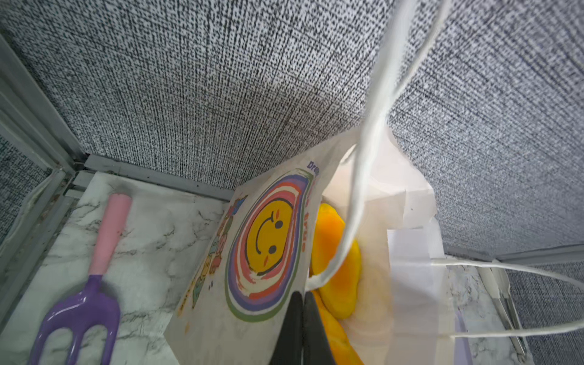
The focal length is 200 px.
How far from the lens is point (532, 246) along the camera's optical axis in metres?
0.61

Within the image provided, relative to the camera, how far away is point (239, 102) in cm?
23.2

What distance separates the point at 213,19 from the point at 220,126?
119 mm

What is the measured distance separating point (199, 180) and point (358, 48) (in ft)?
1.00

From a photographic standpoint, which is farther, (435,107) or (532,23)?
(435,107)

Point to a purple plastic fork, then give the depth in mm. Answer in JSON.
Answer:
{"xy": [79, 312], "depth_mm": 239}

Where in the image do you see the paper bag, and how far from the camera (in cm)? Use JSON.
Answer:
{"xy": [262, 252], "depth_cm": 12.8}

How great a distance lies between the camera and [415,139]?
270 millimetres

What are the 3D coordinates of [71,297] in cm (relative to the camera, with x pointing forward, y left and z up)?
(24.1, 27.3, -12.3)

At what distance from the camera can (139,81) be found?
0.709 feet

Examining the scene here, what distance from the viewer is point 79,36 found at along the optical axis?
181 mm

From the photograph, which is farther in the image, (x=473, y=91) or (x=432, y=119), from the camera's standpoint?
(x=432, y=119)

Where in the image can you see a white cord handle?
(363, 189)

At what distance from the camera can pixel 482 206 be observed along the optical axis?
1.378ft

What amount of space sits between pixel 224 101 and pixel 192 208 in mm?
195

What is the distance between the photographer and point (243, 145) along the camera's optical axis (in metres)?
0.29

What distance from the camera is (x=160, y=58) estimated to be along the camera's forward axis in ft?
0.64

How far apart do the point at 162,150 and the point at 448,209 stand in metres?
0.54

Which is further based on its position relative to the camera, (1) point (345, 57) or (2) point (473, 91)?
(2) point (473, 91)

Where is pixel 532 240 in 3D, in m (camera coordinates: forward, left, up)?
(0.570, -0.654, -0.140)
